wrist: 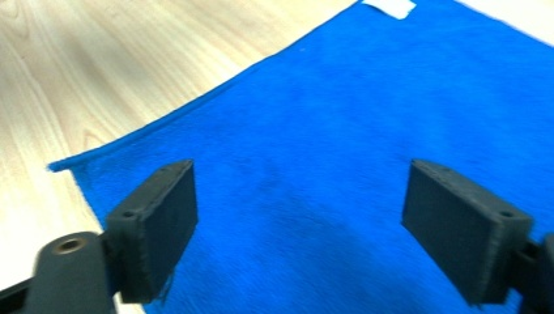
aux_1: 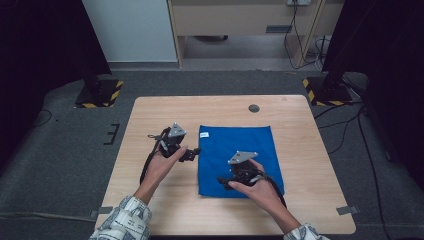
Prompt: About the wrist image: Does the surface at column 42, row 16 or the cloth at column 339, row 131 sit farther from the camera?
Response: surface at column 42, row 16

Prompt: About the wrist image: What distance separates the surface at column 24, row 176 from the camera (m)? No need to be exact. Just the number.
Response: 0.17

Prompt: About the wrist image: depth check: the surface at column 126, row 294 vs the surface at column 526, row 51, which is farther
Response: surface at column 526, row 51

